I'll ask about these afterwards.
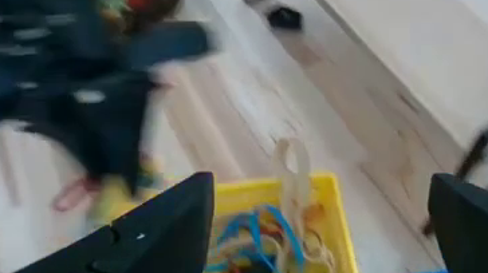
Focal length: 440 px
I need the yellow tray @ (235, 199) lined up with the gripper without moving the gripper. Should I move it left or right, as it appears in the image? Right.
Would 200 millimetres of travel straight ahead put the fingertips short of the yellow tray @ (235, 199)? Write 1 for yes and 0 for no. 1
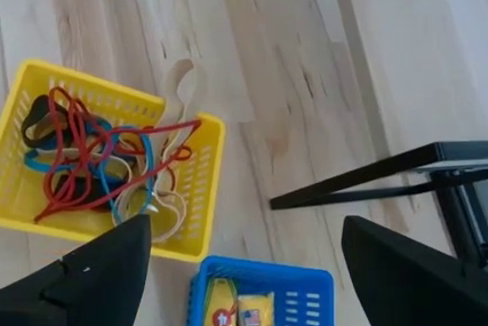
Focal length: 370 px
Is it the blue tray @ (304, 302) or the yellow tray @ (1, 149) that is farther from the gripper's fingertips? The blue tray.
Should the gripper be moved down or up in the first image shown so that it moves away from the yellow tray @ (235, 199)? Up.
